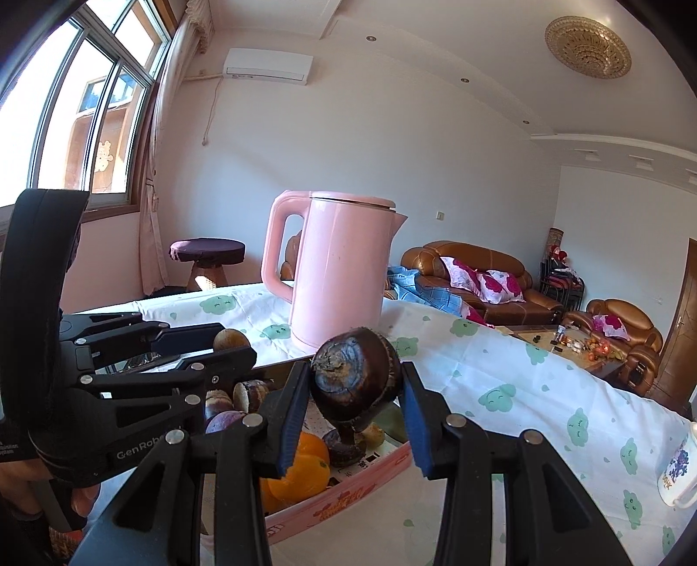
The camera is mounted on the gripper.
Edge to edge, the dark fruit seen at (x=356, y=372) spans forty-one millimetres.
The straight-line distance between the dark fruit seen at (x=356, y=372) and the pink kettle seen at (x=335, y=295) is two hundred fifty-two millimetres.
